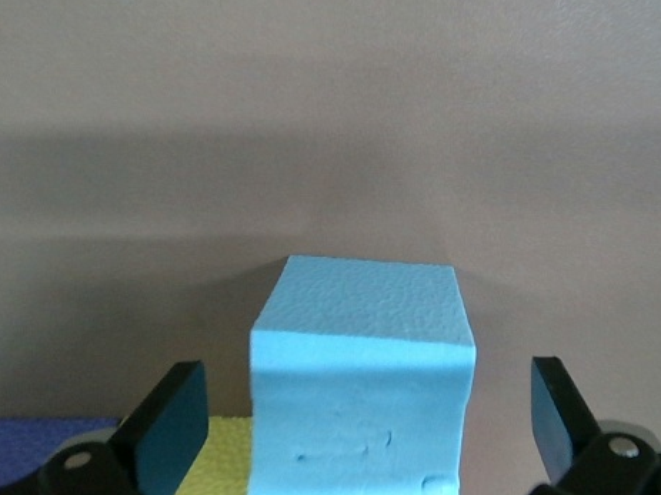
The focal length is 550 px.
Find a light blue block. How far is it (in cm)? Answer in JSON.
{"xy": [363, 347], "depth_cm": 13.6}
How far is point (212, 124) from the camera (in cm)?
18.8
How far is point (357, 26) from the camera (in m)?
0.18
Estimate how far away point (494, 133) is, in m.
0.19
